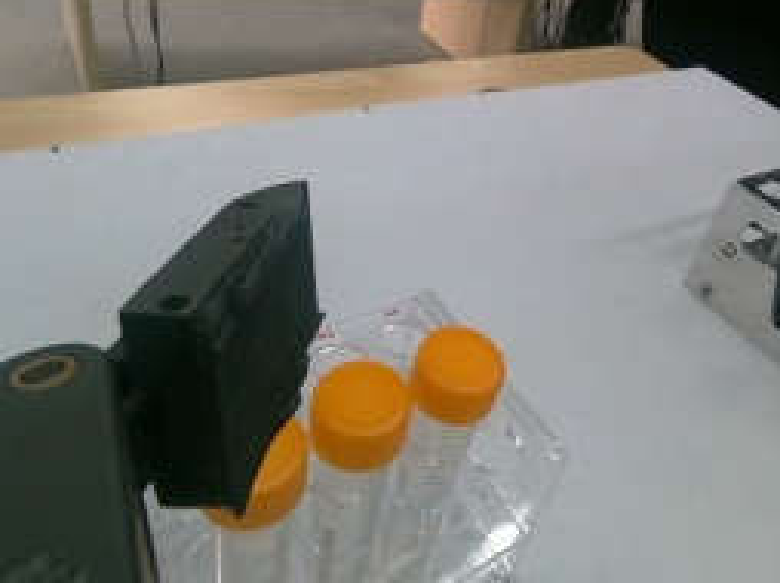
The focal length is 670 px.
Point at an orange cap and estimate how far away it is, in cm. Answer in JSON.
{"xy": [459, 369], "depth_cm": 14.8}
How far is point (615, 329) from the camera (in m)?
0.351
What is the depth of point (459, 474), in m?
0.171
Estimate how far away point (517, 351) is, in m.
0.326
